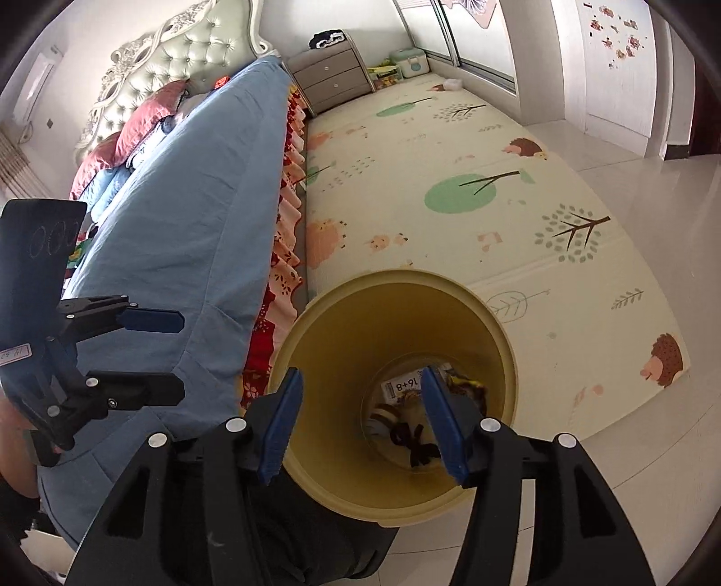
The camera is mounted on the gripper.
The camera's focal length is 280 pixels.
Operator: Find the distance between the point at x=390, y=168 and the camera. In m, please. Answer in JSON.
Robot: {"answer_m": 0.866}
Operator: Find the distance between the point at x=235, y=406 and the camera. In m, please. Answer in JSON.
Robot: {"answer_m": 0.322}
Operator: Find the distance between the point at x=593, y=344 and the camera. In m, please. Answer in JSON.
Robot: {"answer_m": 0.402}
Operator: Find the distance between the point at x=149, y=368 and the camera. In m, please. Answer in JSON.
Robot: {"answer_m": 0.234}
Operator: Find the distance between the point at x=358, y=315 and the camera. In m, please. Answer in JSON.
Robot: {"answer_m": 0.396}
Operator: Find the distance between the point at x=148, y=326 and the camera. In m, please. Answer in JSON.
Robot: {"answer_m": 0.174}
